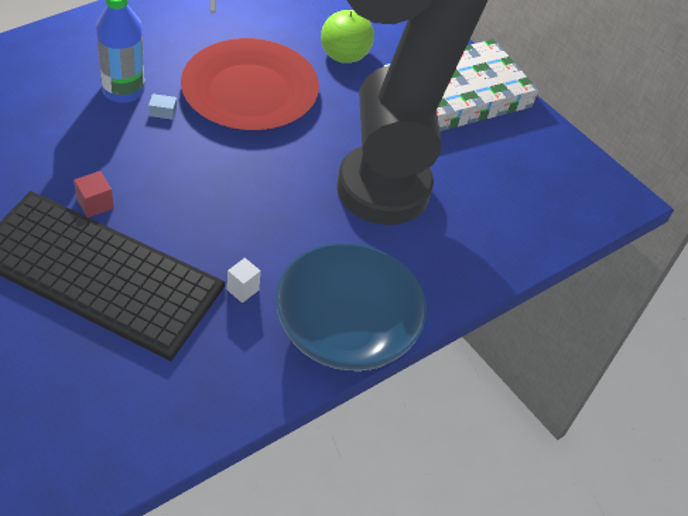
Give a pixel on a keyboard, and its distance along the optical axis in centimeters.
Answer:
(99,273), 115.2 centimeters

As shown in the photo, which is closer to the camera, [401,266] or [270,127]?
[401,266]

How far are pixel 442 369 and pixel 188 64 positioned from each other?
0.907m

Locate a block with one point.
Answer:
(243, 280)

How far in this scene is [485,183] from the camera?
4.446 feet

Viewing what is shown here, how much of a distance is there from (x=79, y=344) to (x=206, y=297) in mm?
164

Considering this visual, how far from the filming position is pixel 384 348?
3.754 ft

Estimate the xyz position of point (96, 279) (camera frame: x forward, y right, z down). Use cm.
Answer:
(114.6, -30.5, 2.6)

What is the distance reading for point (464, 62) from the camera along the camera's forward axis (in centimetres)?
146.2

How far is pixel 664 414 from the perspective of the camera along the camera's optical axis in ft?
6.594

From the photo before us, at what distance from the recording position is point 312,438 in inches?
73.46

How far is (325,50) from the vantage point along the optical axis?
4.790 ft

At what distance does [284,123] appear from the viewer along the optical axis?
4.452ft

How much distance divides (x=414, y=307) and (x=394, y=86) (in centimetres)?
26.6

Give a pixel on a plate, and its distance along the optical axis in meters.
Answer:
(249, 84), 1.424 meters

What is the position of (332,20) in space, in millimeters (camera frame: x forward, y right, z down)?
(1440, -18, -359)

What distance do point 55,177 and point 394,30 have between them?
612 mm

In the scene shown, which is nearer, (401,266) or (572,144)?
(401,266)

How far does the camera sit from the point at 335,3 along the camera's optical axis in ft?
5.185
